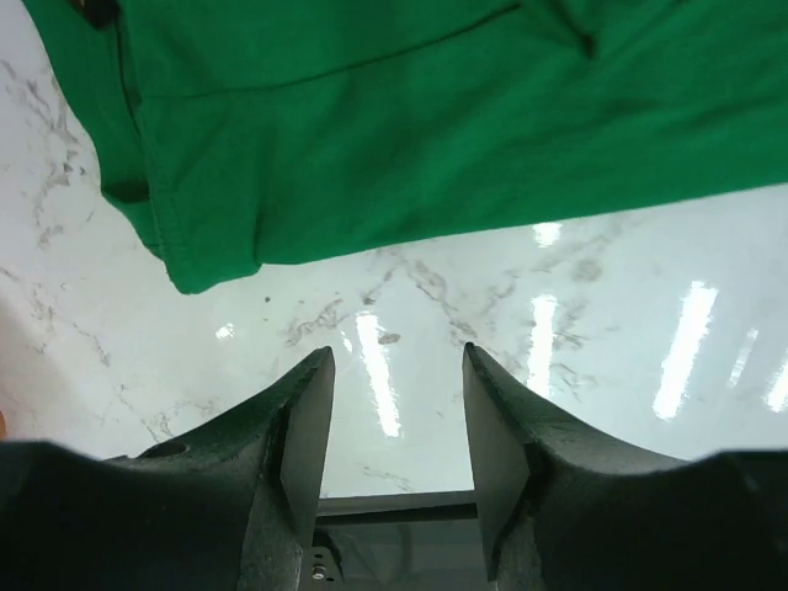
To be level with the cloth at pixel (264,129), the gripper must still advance 62 millimeters.
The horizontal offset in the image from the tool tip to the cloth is 43 millimeters to the left.
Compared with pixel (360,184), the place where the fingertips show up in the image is lower.
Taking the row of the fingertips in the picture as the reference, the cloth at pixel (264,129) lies above it.
